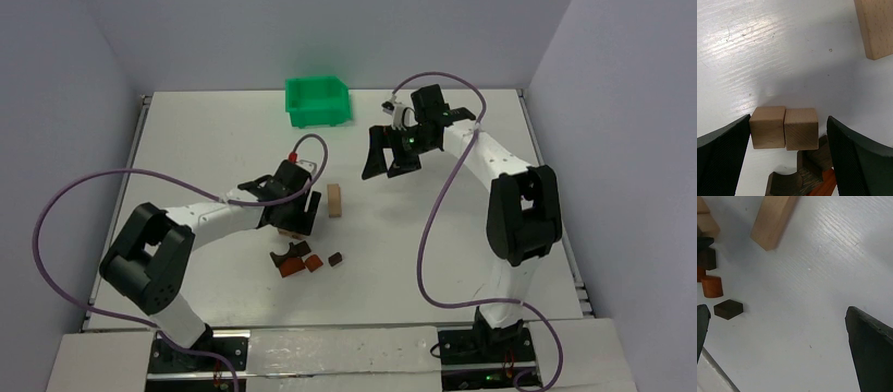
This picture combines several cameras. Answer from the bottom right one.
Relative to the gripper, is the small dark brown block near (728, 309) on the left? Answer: Yes
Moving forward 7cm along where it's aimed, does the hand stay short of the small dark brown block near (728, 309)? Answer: Yes
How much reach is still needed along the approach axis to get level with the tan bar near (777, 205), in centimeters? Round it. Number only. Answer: 14
